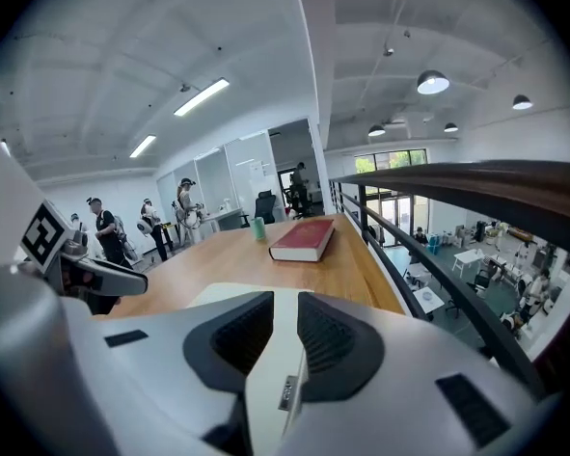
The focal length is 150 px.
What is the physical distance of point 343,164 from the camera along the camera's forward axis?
16.978ft

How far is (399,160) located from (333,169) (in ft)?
9.933

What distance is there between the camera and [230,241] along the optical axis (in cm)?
82.1

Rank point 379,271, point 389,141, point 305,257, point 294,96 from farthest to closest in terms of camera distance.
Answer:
point 389,141 → point 294,96 → point 305,257 → point 379,271

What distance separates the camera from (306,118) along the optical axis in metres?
2.452

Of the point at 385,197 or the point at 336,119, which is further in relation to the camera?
the point at 385,197

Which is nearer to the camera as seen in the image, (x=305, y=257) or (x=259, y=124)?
(x=305, y=257)

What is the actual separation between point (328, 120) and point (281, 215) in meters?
2.202

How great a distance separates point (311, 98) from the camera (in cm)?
228.1

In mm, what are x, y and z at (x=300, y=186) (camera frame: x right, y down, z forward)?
(378, -1012, 3430)

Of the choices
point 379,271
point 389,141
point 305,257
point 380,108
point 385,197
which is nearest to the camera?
point 379,271

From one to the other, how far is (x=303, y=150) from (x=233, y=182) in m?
3.288

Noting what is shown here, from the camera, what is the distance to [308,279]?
0.366 m

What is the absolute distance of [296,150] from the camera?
5167 millimetres

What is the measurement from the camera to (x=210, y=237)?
3.372ft

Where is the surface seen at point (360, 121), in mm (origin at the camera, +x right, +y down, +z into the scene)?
(2804, -3887, 4238)

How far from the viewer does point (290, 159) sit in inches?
210.07

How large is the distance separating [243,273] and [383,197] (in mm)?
6851

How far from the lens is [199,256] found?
2.237 feet

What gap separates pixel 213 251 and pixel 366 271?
701mm

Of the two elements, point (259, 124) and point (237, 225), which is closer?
point (259, 124)

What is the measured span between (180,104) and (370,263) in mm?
4305

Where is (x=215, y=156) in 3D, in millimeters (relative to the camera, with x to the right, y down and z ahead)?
(-1728, -1763, 3152)
